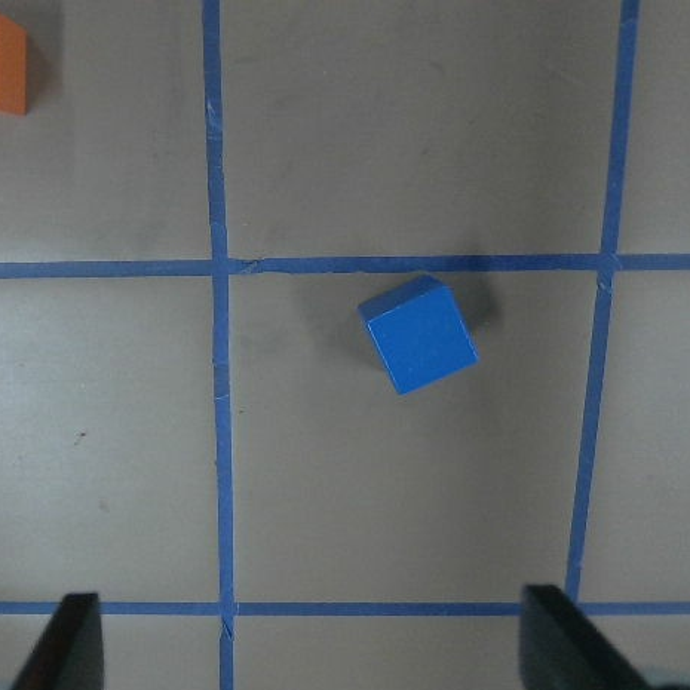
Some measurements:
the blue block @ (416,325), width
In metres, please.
About 0.05 m
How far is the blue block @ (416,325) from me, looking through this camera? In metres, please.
About 0.38 m
